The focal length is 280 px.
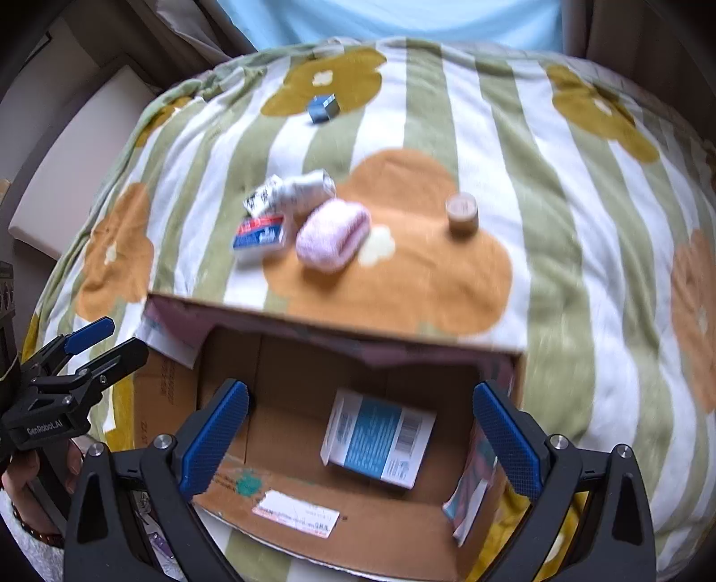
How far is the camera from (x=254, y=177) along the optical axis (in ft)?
1.193

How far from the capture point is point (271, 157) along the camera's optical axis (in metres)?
0.360

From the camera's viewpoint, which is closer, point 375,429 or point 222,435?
point 222,435

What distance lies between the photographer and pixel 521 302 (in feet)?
0.737

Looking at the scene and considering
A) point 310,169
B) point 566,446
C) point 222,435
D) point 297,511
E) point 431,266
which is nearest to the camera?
point 566,446

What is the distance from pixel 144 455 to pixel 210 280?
314mm

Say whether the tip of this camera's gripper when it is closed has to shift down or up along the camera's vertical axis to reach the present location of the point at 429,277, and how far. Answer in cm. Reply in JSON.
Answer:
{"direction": "up", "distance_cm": 6.2}

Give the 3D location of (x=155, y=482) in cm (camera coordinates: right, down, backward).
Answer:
(-5.2, 4.6, -4.5)

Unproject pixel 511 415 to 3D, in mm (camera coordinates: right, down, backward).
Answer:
(53, 38, -79)

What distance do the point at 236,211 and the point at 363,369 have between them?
28.6 cm

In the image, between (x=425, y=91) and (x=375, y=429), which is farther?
(x=425, y=91)

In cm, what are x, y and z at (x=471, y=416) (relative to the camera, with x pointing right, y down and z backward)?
(9.7, 9.6, -20.8)

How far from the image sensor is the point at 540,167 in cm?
26.8

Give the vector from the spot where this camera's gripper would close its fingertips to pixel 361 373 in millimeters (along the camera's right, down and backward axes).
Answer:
(2, 26, -116)

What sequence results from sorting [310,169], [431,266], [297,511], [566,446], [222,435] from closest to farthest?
[566,446] < [222,435] < [297,511] < [431,266] < [310,169]

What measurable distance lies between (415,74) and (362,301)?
43.3 cm

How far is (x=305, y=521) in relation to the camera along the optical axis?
0.537ft

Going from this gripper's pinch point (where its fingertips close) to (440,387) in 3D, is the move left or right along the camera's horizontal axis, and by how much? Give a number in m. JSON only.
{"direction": "right", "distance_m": 0.070}

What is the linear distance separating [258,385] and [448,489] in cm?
21.2

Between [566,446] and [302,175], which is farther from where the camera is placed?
[302,175]

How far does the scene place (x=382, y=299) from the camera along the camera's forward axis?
261 mm

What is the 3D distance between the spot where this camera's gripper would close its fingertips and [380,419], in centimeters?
10.0

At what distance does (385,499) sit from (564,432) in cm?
16.9

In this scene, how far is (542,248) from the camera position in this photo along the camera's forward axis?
236 mm

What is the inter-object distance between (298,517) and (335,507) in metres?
0.035

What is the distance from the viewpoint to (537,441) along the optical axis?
6.4 cm

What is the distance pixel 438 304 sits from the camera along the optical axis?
248mm
